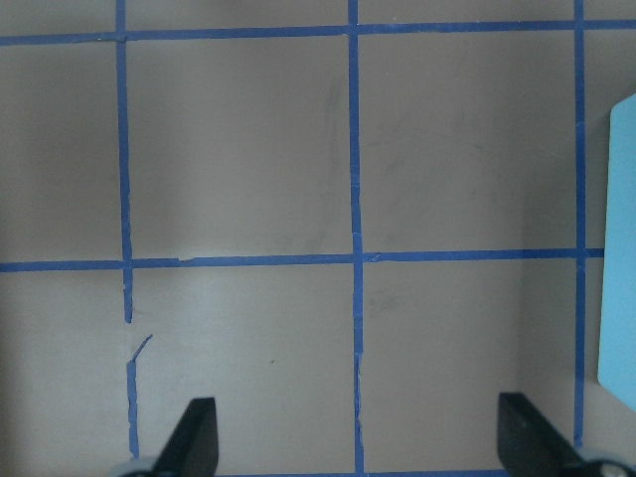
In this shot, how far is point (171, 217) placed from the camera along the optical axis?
1.601 feet

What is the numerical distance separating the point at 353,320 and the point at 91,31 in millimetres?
410

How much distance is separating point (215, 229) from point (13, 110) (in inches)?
9.70

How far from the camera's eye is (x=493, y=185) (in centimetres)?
48.5

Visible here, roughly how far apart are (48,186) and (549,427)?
0.518 metres

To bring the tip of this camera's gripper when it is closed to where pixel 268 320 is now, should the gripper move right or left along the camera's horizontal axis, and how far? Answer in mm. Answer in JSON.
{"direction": "left", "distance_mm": 70}

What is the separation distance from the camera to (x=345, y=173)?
48.5cm

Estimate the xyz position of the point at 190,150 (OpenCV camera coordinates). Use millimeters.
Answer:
(-141, -90, 484)

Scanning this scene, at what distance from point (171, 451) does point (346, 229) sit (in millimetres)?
385

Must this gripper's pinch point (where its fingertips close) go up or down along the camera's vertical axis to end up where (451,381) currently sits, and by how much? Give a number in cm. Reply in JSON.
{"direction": "down", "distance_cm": 9.7}

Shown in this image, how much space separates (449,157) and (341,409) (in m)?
0.295

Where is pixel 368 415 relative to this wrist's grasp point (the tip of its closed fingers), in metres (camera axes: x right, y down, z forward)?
(0.037, 0.136, 0.339)

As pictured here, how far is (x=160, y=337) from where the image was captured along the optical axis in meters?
0.494

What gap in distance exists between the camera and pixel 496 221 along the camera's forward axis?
487 mm

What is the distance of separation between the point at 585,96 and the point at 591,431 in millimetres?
361

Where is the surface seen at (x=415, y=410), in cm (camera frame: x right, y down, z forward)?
(10.0, 19.0, 49.8)

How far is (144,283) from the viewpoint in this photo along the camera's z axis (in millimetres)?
492

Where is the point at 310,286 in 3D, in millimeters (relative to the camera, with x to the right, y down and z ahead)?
(-14, 55, 492)

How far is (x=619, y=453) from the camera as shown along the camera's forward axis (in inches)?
19.71

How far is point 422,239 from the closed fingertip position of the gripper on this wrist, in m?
0.347

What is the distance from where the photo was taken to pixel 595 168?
0.484 m

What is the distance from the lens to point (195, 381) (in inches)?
19.56
